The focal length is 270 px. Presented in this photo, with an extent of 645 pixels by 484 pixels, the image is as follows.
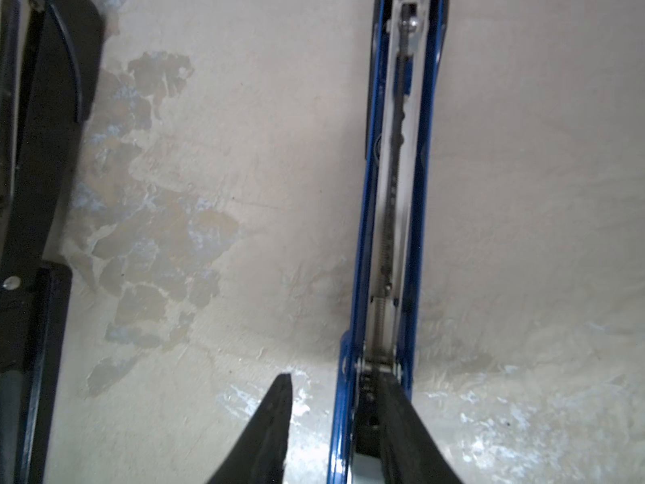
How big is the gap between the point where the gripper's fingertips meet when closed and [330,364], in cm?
3.3

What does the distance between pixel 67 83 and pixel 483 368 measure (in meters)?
0.236

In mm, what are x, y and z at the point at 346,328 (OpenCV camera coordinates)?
(11, 37, 127)

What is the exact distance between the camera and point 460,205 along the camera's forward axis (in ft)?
0.389

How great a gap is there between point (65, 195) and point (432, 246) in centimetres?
19.6

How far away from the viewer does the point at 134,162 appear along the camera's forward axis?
0.149m

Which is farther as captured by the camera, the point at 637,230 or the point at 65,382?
the point at 65,382

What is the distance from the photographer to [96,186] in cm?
15.3

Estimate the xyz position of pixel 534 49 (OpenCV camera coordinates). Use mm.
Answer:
(94, -80, 114)

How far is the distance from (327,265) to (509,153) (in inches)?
3.69

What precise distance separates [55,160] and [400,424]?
190 mm

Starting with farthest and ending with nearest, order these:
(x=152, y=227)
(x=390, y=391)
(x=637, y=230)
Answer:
(x=152, y=227) → (x=637, y=230) → (x=390, y=391)

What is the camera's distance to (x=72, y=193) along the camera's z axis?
0.156 m

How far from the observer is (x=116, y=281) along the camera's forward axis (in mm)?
149

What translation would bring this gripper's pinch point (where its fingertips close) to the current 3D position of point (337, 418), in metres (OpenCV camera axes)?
(0.003, 0.019, 0.018)

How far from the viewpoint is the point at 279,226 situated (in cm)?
13.4

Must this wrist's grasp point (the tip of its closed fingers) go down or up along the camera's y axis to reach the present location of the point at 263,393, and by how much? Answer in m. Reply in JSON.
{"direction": "down", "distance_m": 0.019}

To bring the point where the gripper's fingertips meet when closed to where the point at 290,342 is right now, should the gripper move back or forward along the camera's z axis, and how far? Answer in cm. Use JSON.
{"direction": "forward", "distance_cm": 3.6}

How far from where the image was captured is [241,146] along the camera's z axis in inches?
5.44

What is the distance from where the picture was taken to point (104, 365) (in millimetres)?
149

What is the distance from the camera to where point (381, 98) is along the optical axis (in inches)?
4.53

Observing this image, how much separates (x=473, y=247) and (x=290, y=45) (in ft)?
0.414

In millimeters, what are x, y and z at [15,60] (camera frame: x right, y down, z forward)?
(-139, -77, 129)

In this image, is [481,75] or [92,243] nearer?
[481,75]

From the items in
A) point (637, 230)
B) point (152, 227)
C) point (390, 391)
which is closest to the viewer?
point (390, 391)

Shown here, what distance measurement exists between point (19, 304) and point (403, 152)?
7.57 inches

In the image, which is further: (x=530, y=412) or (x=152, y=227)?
(x=152, y=227)
